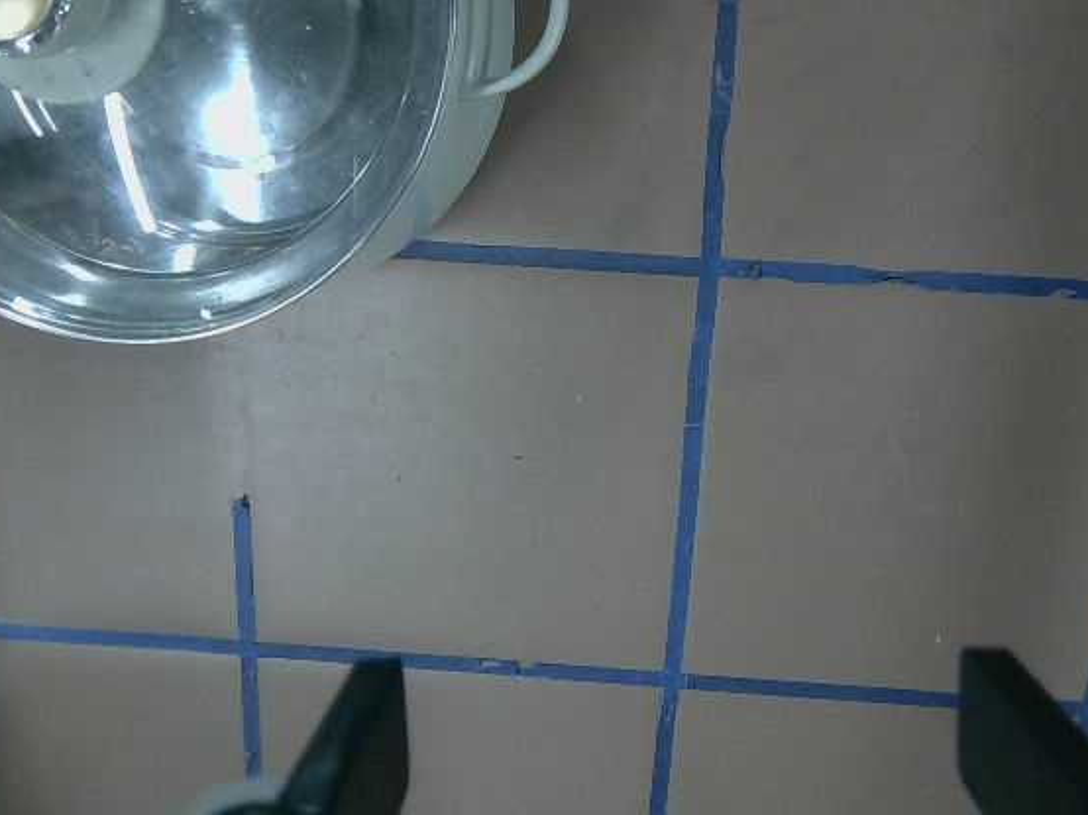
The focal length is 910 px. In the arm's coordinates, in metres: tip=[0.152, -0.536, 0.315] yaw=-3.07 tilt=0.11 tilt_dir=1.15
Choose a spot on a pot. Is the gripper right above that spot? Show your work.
Pot: pixel (244, 79)
Spot straight below the gripper: (665, 344)
Gap right in the picture: about -0.180 m
Gap up in the picture: about 0.128 m
Picture right, in the arm's axes = (cos(yaw), sin(yaw)) = (cos(-3.07), sin(-3.07)) = (-0.997, -0.072)
Picture up, in the arm's axes = (-sin(yaw), cos(yaw)) = (0.072, -0.997)
Move = gap right * picture right + gap up * picture up = -0.180 * (-0.997, -0.072) + 0.128 * (0.072, -0.997) = (0.189, -0.115) m
New position = tip + move = (0.152, -0.536) + (0.189, -0.115) = (0.341, -0.651) m
Distance to move = sqrt(0.189^2 + (-0.115)^2) = 0.221 m
Lined up (within 0.02 m)? 0.221 >= 0.02, so no
